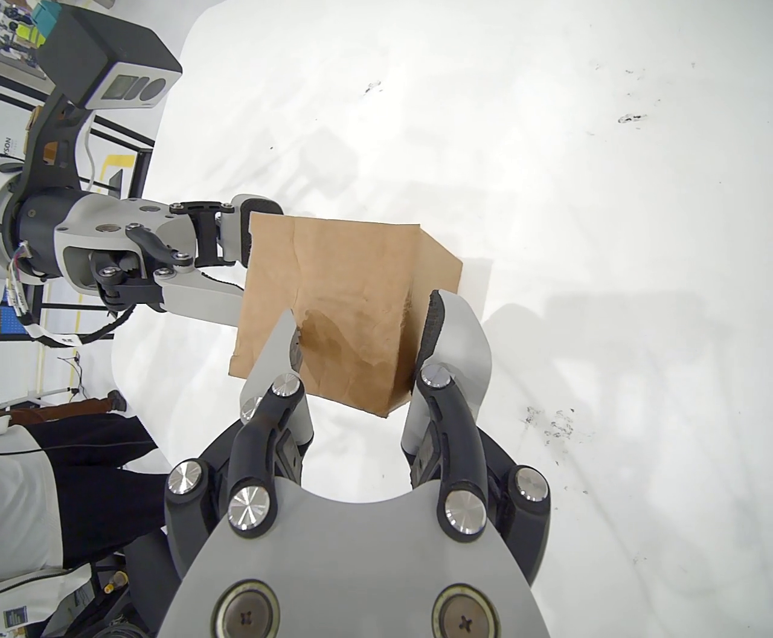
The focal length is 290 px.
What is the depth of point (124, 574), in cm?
100.8
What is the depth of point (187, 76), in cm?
37.8
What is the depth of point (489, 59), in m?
0.176
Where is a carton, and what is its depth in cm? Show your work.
Pixel: (351, 283)
Edge pixels: (333, 400), (360, 222)
Span in the image = sqrt((360 - 333)^2 + (400 - 222)^2) = 180 px
Physical span ≈ 6.7 cm
Distance = focal length * physical span / span in the image = 290 * 6.7 / 180 = 10.8 cm
